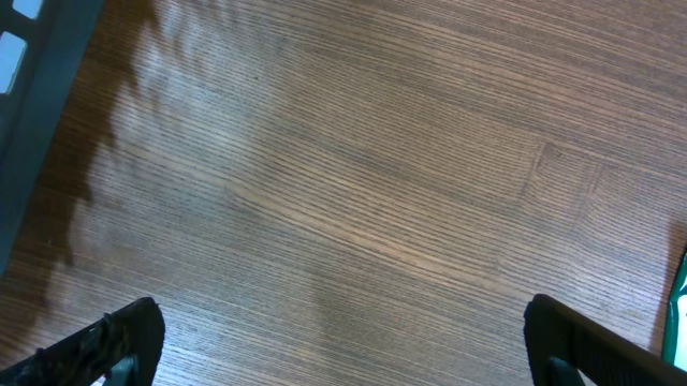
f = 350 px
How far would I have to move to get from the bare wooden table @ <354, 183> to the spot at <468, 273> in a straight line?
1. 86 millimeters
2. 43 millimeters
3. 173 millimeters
1. 86 millimeters
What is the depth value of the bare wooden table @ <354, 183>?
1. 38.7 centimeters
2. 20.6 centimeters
2. 20.6 centimeters
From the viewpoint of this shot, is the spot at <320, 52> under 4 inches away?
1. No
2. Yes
1. No
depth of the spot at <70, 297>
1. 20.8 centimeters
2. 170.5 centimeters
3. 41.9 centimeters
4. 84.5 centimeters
1. 20.8 centimeters
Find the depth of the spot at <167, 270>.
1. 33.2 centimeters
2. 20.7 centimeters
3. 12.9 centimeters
2. 20.7 centimeters
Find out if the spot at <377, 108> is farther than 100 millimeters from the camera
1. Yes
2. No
1. Yes
